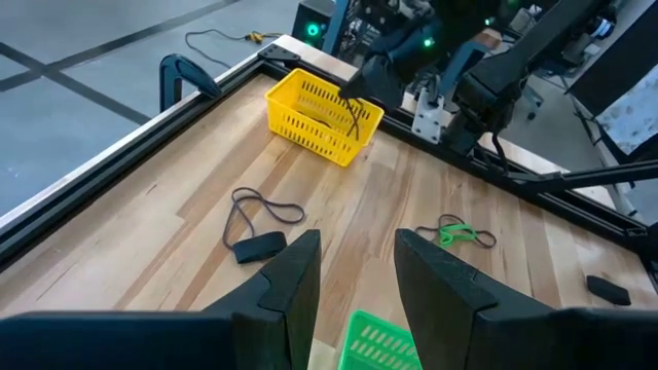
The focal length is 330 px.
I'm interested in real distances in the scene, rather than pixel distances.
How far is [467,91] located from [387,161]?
16.0cm

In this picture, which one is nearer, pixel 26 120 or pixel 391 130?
pixel 391 130

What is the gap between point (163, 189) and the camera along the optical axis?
1.184 feet

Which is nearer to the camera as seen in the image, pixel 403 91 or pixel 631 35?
pixel 403 91

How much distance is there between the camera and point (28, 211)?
0.28 meters

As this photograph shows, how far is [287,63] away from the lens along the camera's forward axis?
0.61m

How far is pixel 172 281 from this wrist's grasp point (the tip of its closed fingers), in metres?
0.25

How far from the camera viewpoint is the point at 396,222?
0.44 meters

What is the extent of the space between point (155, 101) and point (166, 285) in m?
1.75

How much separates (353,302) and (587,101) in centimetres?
435.0

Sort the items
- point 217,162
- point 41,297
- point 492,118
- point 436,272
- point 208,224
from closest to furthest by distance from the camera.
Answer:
point 436,272 < point 41,297 < point 208,224 < point 217,162 < point 492,118

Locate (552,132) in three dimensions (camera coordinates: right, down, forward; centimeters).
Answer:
(201.9, -51.0, 301.1)

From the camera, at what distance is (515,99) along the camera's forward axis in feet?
1.58

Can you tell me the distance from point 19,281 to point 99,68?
199.2 centimetres

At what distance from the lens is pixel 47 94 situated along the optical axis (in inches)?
61.58

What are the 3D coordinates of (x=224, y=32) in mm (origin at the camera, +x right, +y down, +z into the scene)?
(-813, -1188, 2527)

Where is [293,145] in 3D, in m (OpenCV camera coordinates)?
(-0.054, -0.061, 0.479)

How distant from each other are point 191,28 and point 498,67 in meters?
2.52

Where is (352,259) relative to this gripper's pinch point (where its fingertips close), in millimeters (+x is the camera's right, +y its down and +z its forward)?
(14, 62, 268)

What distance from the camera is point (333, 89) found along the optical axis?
520 mm

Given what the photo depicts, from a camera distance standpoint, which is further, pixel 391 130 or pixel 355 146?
pixel 391 130

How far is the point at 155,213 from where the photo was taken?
339 millimetres

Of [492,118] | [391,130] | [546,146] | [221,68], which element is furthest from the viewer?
[546,146]

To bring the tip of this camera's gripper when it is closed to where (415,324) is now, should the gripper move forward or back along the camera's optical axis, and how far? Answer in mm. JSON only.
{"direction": "back", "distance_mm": 23}

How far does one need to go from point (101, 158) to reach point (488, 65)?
518 mm

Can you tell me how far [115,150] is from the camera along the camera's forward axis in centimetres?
35.8

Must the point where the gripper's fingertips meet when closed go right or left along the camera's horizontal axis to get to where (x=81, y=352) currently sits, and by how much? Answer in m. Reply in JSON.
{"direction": "left", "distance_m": 0.037}
